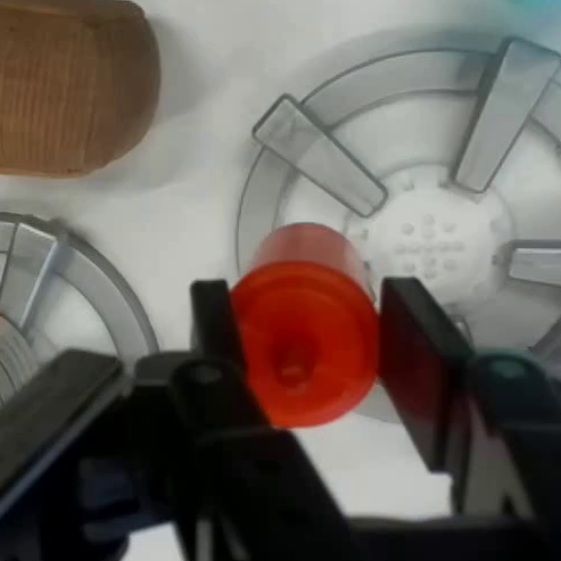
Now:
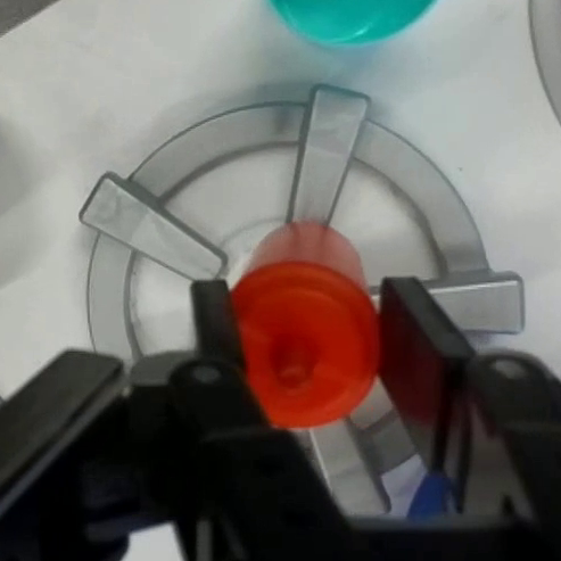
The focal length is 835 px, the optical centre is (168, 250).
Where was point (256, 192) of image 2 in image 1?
[424, 134]
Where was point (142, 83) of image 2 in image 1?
[328, 12]
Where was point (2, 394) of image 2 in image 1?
[137, 291]
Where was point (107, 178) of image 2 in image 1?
[285, 98]
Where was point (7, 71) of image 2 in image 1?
out of view
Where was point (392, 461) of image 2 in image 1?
hidden
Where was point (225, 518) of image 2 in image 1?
on the gripper
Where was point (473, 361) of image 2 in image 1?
on the gripper
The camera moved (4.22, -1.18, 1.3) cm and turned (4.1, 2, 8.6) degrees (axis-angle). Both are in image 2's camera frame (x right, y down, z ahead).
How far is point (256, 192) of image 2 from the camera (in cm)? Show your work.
In image 1: (424, 134)
Lens distortion: small
With the camera's turn undone = (424, 134) rotated by (-4.1, -2, -8.6) degrees = (375, 161)
Disparity in x = 375 - 256 = 119 px
Pixels from centre = 375 - 168 = 207 px
Depth = (focal length · move right - pixels from centre · move ahead) / disparity = (835 · 4.22 - 207 · 1.3) / 119 = (3523.7 - 269.1) / 119 = 3254.6 / 119 = 27.3 cm
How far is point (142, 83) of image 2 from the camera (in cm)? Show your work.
In image 1: (328, 12)
Lens distortion: small
With the camera's turn undone = (328, 12) rotated by (-4.1, -2, -8.6) degrees = (263, 58)
Disparity in x = 263 - 142 = 121 px
Pixels from centre = 263 - 168 = 95 px
Depth = (focal length · move right - pixels from centre · move ahead) / disparity = (835 · 4.22 - 95 · 1.3) / 121 = (3523.7 - 123.5) / 121 = 3400.2 / 121 = 28.1 cm
